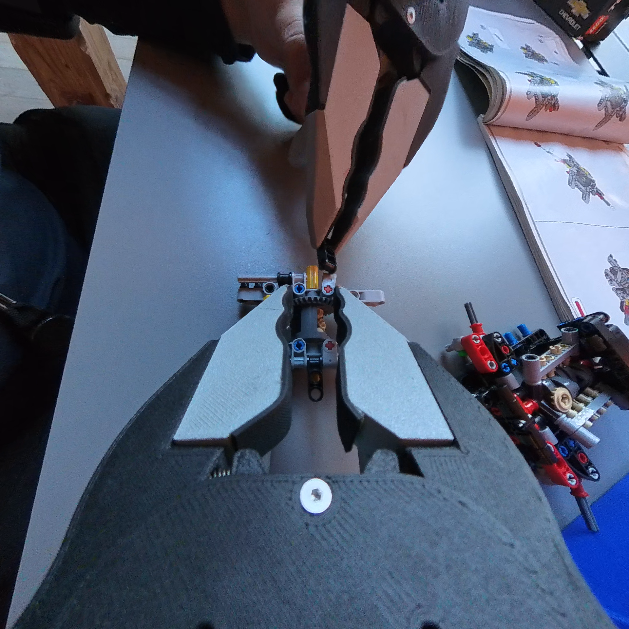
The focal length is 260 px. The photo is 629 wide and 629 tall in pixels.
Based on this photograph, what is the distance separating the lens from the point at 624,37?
1.459 ft

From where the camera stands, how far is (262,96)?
0.23 meters

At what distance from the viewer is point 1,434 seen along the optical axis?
0.18 metres

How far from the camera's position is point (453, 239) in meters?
0.21

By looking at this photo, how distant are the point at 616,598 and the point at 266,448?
0.15 metres

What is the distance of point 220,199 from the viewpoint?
18.9 cm

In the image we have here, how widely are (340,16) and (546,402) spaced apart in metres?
0.21

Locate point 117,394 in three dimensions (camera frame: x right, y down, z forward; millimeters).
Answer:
(-101, 41, 135)

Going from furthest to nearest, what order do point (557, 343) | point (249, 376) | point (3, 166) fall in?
point (3, 166) > point (557, 343) > point (249, 376)

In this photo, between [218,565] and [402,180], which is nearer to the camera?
[218,565]

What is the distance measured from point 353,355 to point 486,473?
45 millimetres

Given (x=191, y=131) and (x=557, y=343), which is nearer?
(x=557, y=343)

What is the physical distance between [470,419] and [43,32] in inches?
17.80

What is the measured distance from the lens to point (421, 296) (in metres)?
0.19

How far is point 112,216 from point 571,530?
0.33 m

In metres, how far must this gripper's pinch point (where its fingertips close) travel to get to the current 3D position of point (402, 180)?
0.15

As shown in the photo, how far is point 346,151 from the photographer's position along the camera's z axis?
0.13 metres

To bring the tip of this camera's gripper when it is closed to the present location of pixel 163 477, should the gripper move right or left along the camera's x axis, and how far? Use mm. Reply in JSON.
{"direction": "left", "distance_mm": 32}

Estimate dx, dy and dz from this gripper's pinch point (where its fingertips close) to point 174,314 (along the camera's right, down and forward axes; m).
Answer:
(-0.082, 0.014, 0.002)

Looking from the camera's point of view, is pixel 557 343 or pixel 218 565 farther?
pixel 557 343

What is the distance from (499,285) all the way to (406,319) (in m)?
0.09

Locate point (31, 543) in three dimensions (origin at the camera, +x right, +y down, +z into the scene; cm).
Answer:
(-11.9, 9.6, 11.1)

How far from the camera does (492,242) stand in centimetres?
22.2

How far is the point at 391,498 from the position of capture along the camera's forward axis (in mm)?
49

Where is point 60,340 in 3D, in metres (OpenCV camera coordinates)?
(-0.187, 0.019, 0.194)

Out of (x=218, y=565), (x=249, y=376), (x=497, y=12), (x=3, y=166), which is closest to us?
(x=218, y=565)

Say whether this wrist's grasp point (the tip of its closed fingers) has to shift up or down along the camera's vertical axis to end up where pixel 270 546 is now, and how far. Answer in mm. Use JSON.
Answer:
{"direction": "down", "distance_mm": 52}
